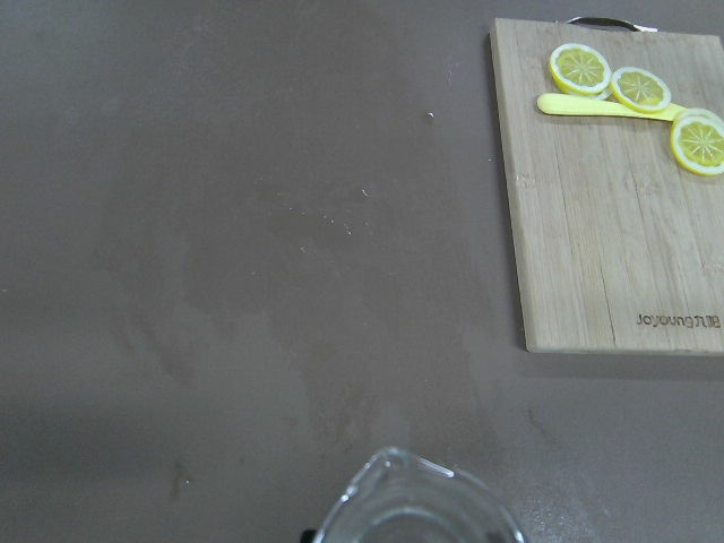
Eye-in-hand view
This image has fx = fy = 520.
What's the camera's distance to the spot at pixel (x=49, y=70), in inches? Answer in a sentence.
Relative to the camera, the spot at pixel (x=49, y=70) sits at a depth of 18.0 inches.

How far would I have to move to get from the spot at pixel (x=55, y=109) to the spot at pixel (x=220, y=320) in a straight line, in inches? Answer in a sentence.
The estimated distance from the spot at pixel (x=220, y=320) to the spot at pixel (x=55, y=109) is 9.4 inches.

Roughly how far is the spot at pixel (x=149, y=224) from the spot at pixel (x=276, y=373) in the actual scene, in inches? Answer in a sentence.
The actual distance between the spot at pixel (x=149, y=224) and the spot at pixel (x=276, y=373) is close to 6.2 inches.

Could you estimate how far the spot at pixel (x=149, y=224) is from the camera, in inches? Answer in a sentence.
From where the picture was taken, the spot at pixel (x=149, y=224) is about 16.3 inches away.

